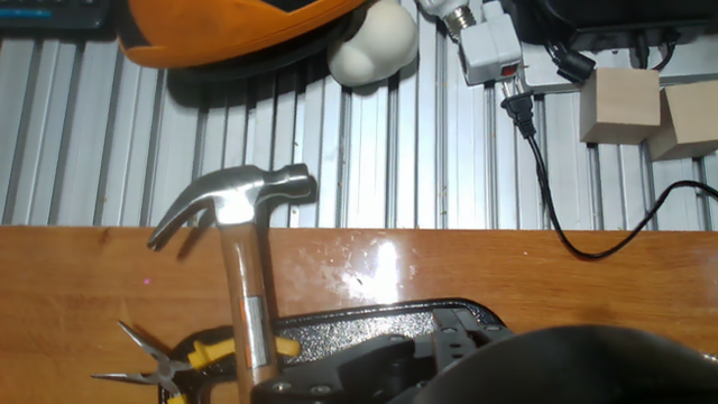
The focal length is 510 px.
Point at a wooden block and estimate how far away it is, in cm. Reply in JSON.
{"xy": [622, 90], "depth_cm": 41.9}
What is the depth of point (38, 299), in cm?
46.0
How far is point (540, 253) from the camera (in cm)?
43.9
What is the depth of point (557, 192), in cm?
45.4
